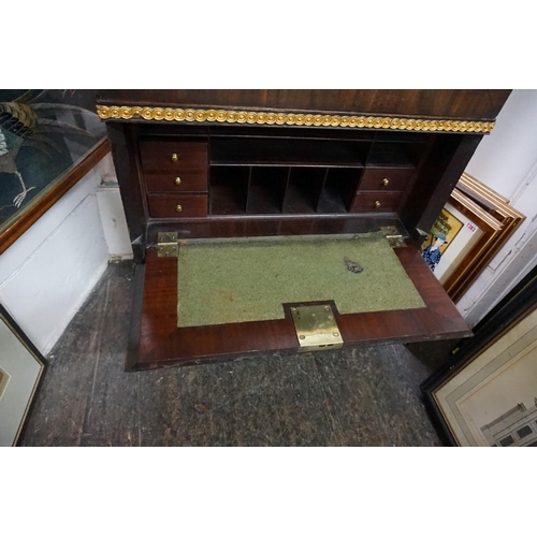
How much farther than the gilt carved molding at 293,118 is the stack of framed pictures at 468,234 from the camera? Measure in cm. 41.6 centimetres.
How much farther than the point at 386,320 is the point at 28,432 from the camera? Measure in cm. 23.1 centimetres.
Find the depth of the point at 82,143. Measure in cm. 109.5 centimetres.
Tell me how far into the scene the point at 390,380 sits, measured from the camera. Measure in cm. 123.3 centimetres.
How far from the gilt carved molding at 293,118 is the point at 82,143? Measure in cm. 71.9 centimetres.
